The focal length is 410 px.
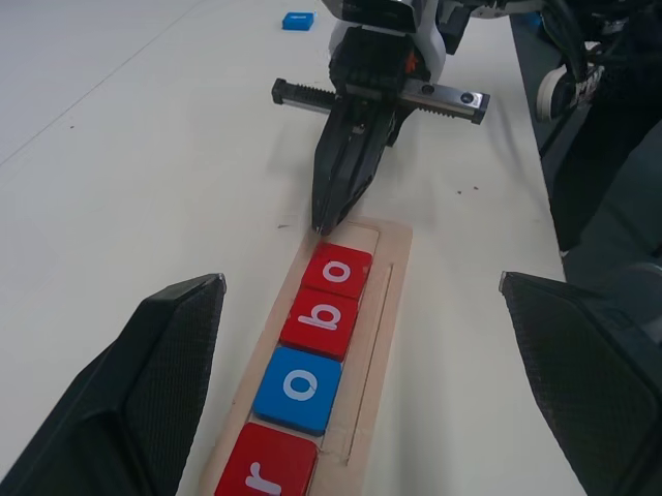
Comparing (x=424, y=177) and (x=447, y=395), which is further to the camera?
(x=424, y=177)

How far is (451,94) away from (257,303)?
14.3cm

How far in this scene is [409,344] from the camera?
0.194 meters

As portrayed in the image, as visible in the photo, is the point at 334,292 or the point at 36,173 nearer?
the point at 334,292

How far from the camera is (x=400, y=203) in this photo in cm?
26.0

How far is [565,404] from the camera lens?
7.7 centimetres

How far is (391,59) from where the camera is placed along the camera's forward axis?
0.193 meters

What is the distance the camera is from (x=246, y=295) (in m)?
0.215

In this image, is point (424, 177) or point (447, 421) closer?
point (447, 421)

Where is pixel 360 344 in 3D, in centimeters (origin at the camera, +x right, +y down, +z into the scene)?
(1.4, 4.4, 19.0)

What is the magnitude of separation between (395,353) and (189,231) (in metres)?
0.141

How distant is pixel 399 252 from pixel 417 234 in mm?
22

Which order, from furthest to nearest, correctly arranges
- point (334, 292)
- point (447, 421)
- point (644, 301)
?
point (644, 301) > point (334, 292) > point (447, 421)

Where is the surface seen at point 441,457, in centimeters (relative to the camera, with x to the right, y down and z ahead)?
(4.4, 8.3, 16.1)

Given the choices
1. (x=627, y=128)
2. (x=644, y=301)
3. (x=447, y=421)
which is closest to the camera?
(x=447, y=421)

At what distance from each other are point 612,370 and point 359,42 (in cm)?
18.1

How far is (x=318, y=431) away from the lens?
15.9 centimetres

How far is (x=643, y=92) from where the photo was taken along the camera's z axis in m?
0.845

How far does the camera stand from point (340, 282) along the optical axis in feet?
0.680

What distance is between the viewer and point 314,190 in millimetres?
208

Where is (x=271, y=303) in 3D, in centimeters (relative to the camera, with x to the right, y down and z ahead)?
(-3.1, 2.8, 21.1)

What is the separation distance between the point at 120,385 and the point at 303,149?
25.8cm

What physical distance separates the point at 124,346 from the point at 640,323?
0.421 metres
